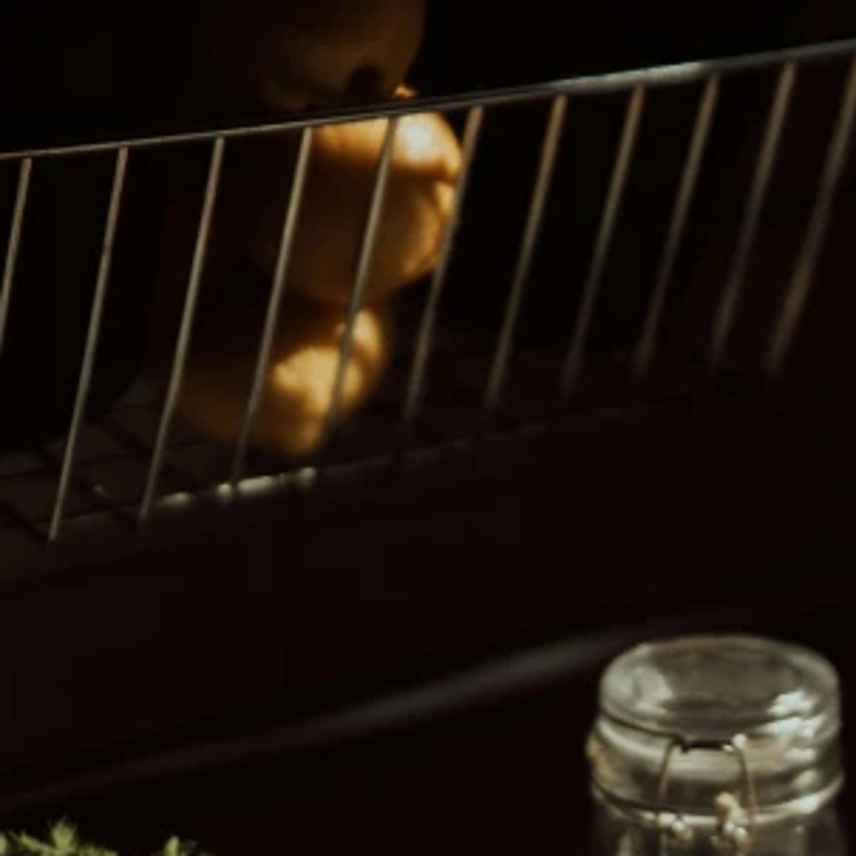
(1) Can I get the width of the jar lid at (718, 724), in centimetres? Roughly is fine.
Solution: 6 cm
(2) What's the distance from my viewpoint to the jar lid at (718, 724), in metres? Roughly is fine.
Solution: 0.99 m
